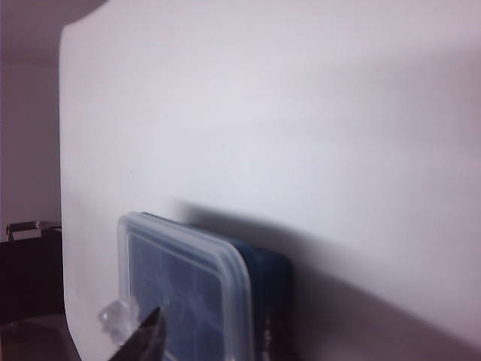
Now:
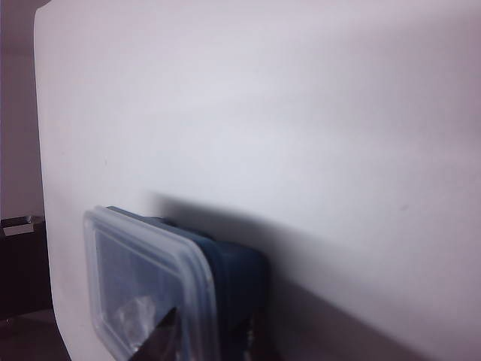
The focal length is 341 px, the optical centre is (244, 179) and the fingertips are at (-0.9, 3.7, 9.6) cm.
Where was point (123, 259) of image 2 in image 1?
[157, 258]
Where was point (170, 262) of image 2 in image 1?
[209, 261]
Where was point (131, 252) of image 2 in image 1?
[167, 253]
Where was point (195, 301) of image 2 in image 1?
[233, 296]
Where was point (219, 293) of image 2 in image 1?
[253, 290]
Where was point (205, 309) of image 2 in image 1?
[242, 303]
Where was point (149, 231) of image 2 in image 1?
[186, 234]
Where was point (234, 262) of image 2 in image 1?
[264, 264]
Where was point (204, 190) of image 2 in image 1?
[230, 200]
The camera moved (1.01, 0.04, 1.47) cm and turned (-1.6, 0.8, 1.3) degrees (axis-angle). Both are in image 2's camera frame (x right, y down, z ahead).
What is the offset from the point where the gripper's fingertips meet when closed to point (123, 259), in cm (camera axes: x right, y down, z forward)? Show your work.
Match in image 1: (157, 258)
Lens distortion: small
Corrected for the turn = (157, 258) rotated by (1.6, -0.8, -1.3) degrees = (154, 250)
Parallax in x = 154 - 123 = 31 px
Pixels from centre = 154 - 244 = -90 px
Depth = (focal length * move right - pixels from centre * move ahead) / parallax = (341 * 1.01 - (-90) * 1.47) / 31 = (344.41 - (-132.3)) / 31 = 476.71 / 31 = 15.4 cm
Right of the camera = (x - centre x) * depth / focal length = (123 - 244) * 15.4 / 341 = -5.5 cm
Down from the camera = (y - centre y) * depth / focal length = (259 - 179) * 15.4 / 341 = 3.6 cm
Offset = (right, down, depth) - fingertips = (-5.5, 3.6, 15.4) - (-0.9, 3.7, 9.6) = (-4.6, -0.1, 5.8) cm
Between the fingers? no
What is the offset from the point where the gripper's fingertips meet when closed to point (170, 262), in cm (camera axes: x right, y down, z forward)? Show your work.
Match in image 1: (209, 261)
Lens distortion: small
Corrected for the turn = (209, 261) rotated by (1.6, -0.8, -1.3) degrees = (206, 252)
Parallax in x = 206 - 170 = 36 px
Pixels from centre = 206 - 244 = -38 px
Depth = (focal length * move right - pixels from centre * move ahead) / parallax = (341 * 1.01 - (-38) * 1.47) / 36 = (344.41 - (-55.86)) / 36 = 400.27 / 36 = 11.1 cm
Right of the camera = (x - centre x) * depth / focal length = (170 - 244) * 11.1 / 341 = -2.4 cm
Down from the camera = (y - centre y) * depth / focal length = (262 - 179) * 11.1 / 341 = 2.7 cm
Offset = (right, down, depth) - fingertips = (-2.4, 2.7, 11.1) - (-0.9, 3.7, 9.6) = (-1.5, -1.0, 1.5) cm
Between the fingers? no
